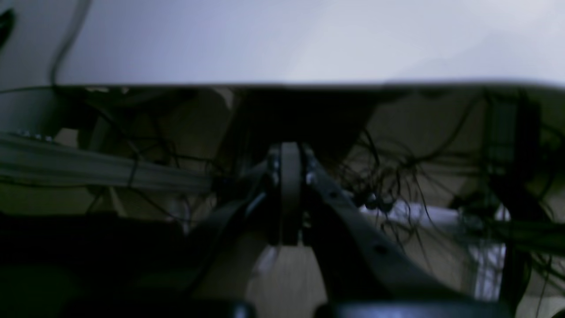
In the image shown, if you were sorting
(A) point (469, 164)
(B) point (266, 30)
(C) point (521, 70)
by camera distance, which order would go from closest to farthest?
(C) point (521, 70)
(B) point (266, 30)
(A) point (469, 164)

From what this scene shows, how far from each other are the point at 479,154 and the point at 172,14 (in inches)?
34.23

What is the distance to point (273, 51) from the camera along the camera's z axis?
7.43 inches

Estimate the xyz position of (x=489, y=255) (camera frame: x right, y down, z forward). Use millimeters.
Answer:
(550, 257, 644)

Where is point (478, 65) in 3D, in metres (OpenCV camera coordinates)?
(0.119, -0.060, 0.148)

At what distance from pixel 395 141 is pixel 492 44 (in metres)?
0.721

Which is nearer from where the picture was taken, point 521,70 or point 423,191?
point 521,70

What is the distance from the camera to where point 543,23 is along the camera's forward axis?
0.139m

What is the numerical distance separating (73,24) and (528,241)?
0.801 metres

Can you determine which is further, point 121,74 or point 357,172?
point 357,172

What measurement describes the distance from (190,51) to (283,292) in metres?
0.860

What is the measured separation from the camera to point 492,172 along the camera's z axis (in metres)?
0.688

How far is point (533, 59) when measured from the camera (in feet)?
0.453

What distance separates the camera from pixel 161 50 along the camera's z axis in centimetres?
21.6

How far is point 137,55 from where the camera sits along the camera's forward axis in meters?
0.221

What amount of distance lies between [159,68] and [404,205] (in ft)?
2.515

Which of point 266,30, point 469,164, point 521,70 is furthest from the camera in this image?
point 469,164

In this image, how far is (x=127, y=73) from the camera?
0.222 metres

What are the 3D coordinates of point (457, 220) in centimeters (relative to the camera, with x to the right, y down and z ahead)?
(50.6, 17.5, 70.8)

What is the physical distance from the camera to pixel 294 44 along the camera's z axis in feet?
0.607

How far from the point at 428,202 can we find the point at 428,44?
28.76 inches

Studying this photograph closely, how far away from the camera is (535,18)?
141 mm

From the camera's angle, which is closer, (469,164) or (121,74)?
(121,74)
